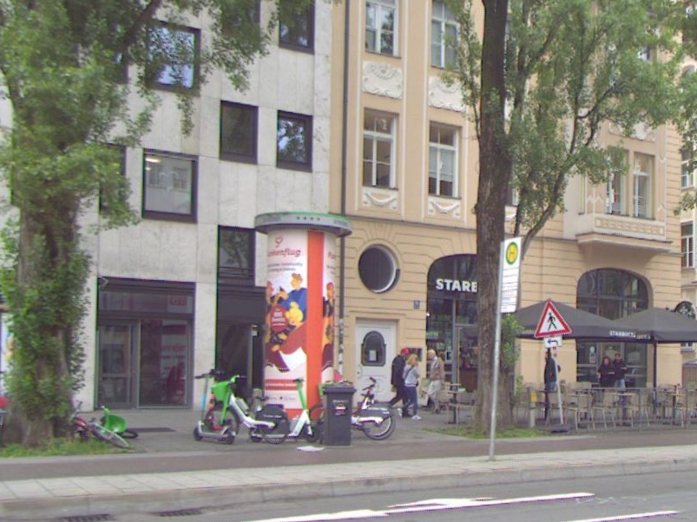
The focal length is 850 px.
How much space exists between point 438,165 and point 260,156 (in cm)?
627

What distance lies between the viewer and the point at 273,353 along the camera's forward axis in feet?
54.9

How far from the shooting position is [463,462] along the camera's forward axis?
37.8 ft

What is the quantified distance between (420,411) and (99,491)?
13.5 m

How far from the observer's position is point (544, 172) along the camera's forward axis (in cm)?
1791

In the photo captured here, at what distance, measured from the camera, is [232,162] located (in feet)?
80.0

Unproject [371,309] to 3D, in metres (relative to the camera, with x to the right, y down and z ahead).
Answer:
(0.71, 1.42, 25.82)

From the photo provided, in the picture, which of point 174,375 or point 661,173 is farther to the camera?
point 661,173

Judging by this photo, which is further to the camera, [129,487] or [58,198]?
[58,198]

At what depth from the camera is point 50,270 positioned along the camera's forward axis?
1447cm

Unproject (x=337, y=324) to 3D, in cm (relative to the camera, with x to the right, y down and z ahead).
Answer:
(-30, 180, 2519)

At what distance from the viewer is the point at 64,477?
403 inches

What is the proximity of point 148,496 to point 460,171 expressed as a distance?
19.9 meters

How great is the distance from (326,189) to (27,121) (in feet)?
42.2

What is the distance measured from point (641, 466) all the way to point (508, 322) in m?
6.03

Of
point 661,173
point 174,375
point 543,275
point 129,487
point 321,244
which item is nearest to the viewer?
point 129,487

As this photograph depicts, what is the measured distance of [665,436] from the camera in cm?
1622

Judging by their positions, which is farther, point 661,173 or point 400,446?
point 661,173

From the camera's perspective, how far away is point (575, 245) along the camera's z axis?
96.6 feet

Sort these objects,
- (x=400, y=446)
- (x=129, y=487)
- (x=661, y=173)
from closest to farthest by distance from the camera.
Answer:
(x=129, y=487), (x=400, y=446), (x=661, y=173)

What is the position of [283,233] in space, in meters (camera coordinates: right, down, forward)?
(-1.22, -0.48, 16.84)

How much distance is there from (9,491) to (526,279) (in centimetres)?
2158

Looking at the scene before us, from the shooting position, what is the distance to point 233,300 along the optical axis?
2403 centimetres
